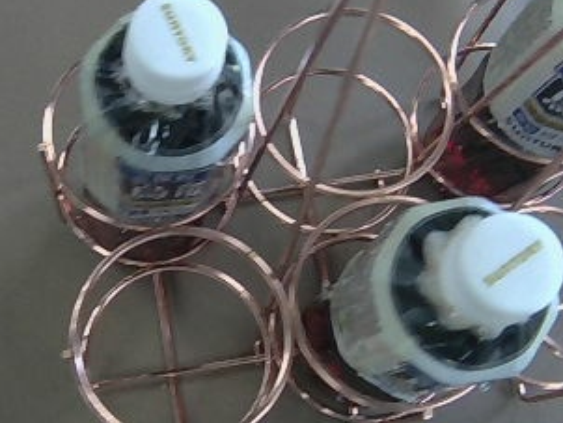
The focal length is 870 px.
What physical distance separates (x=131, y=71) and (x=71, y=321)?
0.18 m

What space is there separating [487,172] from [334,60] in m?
0.12

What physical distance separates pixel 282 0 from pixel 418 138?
118 millimetres

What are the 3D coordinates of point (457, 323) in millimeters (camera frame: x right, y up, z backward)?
(63, -40, -319)

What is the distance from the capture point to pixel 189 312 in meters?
0.46

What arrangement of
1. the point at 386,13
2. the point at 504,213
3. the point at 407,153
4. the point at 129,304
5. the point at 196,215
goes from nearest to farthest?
1. the point at 504,213
2. the point at 196,215
3. the point at 129,304
4. the point at 407,153
5. the point at 386,13

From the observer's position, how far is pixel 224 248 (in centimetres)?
47.7

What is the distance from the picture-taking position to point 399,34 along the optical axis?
53.9cm

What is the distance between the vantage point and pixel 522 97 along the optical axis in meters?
0.40

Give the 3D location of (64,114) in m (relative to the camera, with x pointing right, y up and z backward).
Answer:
(-0.124, 0.056, -0.490)

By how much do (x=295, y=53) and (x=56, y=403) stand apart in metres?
0.25

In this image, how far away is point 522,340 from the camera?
1.068 feet

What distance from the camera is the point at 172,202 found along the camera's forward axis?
368 millimetres

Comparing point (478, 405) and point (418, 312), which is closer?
point (418, 312)

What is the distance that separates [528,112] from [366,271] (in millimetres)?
121

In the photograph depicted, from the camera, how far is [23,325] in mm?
447

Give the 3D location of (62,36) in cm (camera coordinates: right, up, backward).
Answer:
(-12.9, 10.4, -50.5)

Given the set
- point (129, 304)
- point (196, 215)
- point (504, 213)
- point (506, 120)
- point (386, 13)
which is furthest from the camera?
point (386, 13)

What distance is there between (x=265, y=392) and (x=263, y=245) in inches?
3.26

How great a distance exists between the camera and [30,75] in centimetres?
49.4

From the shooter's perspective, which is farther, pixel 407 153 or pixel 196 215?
pixel 407 153

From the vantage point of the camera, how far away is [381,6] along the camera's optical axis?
1.778ft
